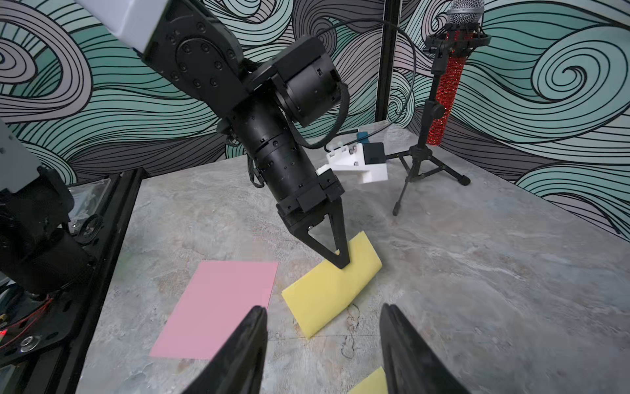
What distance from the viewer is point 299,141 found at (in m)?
0.244

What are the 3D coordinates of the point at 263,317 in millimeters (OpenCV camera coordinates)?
(-23, 45, 88)

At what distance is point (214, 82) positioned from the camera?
199 millimetres

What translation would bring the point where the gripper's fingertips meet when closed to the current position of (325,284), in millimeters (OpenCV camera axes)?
(6, 46, 160)

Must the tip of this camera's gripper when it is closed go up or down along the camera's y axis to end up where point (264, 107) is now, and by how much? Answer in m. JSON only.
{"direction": "up", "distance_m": 0.136}

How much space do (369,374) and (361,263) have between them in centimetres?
10.2

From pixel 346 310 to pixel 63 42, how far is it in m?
0.669

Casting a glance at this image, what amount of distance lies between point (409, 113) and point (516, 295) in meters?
0.545

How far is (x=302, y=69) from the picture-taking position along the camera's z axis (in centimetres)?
22.2

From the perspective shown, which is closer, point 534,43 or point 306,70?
point 306,70

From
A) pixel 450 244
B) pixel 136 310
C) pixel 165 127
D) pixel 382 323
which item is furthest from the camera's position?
pixel 165 127

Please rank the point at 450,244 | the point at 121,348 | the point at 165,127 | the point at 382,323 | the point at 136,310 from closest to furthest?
the point at 382,323
the point at 121,348
the point at 136,310
the point at 450,244
the point at 165,127

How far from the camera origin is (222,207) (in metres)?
0.444

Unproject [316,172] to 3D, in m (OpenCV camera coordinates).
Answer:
(-0.004, -0.023, 0.245)

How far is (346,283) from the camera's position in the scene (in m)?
0.262

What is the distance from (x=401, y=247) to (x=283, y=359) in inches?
8.46

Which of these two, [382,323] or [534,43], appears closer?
[382,323]

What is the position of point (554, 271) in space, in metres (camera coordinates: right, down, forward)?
(0.315, 0.096, 0.297)

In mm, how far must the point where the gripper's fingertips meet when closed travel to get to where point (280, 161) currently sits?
165

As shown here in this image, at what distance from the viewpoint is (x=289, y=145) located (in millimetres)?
238

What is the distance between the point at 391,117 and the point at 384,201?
1.424ft

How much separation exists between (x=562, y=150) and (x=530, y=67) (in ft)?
0.509

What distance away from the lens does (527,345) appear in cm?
23.2

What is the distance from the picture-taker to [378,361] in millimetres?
227

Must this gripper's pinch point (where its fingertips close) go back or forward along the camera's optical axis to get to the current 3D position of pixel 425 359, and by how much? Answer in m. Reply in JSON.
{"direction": "back", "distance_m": 0.036}

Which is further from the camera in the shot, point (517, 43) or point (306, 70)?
point (517, 43)

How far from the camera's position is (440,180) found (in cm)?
46.7
